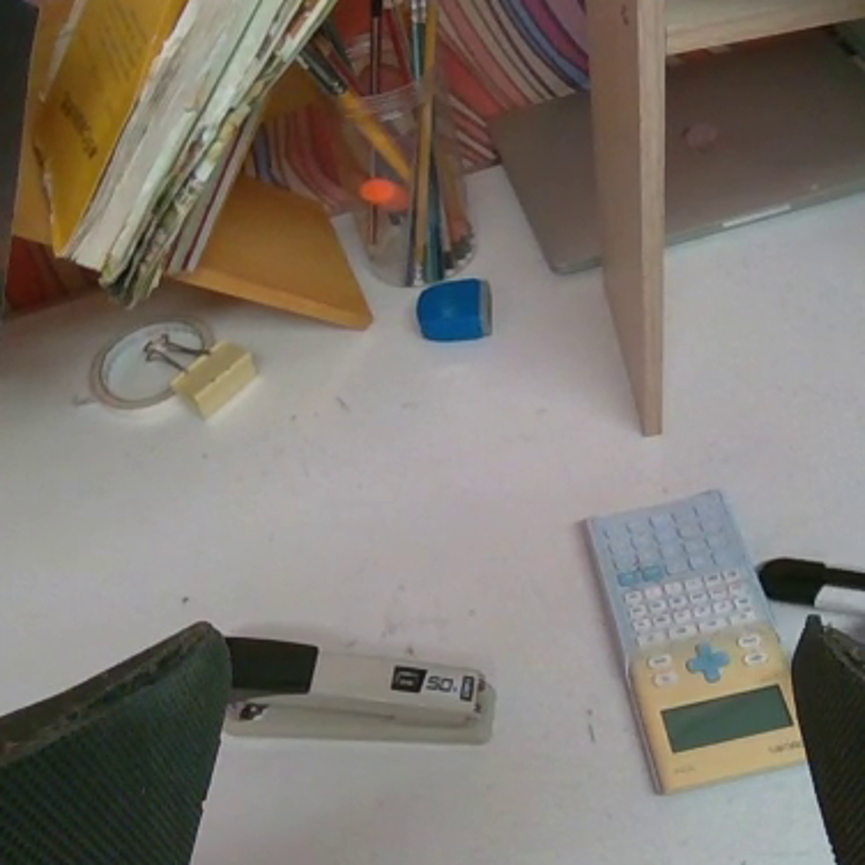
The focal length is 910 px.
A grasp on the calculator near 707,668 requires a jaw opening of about 7.9 cm.
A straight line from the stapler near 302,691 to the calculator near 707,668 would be 19.9 cm long.
